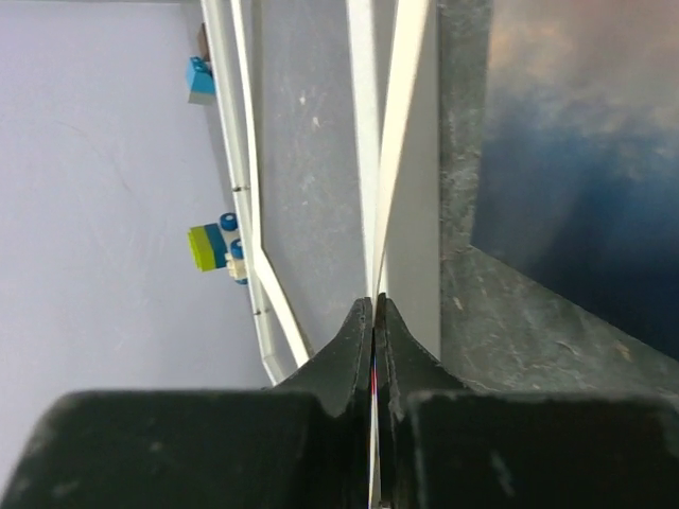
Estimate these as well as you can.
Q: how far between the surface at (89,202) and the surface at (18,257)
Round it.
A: 0.13 m
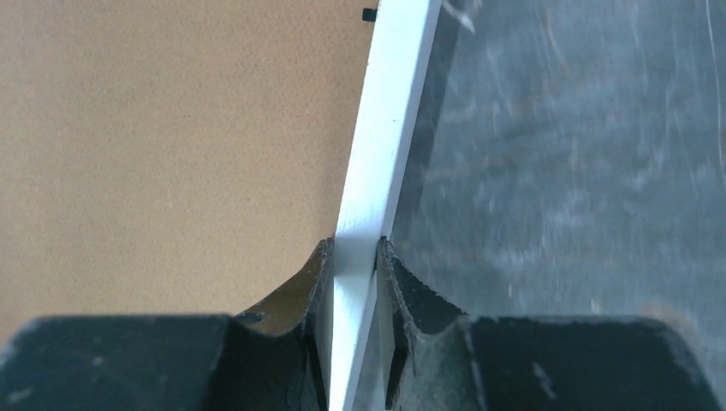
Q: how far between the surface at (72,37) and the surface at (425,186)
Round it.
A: 0.19 m
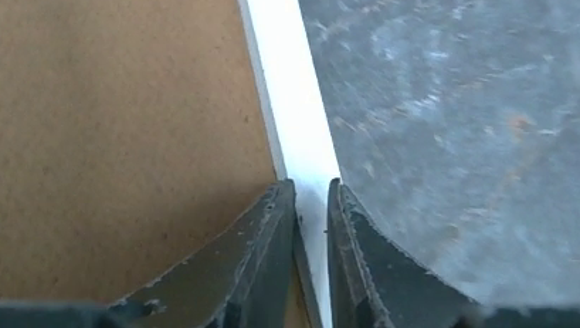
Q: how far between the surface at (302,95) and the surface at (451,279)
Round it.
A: 0.09 m
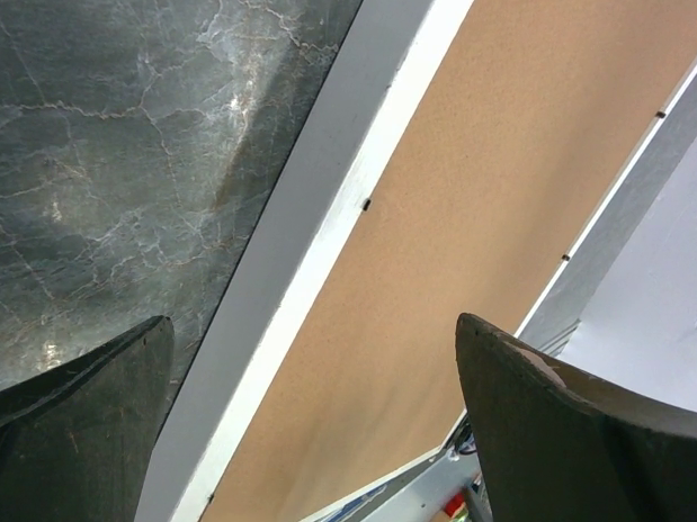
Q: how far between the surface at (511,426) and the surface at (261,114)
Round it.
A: 0.11 m
